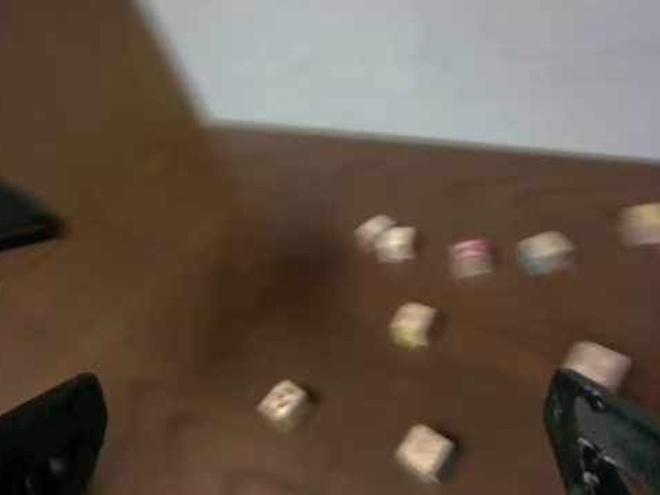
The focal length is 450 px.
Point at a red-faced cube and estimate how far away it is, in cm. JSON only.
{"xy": [472, 252], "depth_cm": 50.1}
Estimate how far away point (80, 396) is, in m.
0.087
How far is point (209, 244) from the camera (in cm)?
74.8
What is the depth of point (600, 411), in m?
0.077
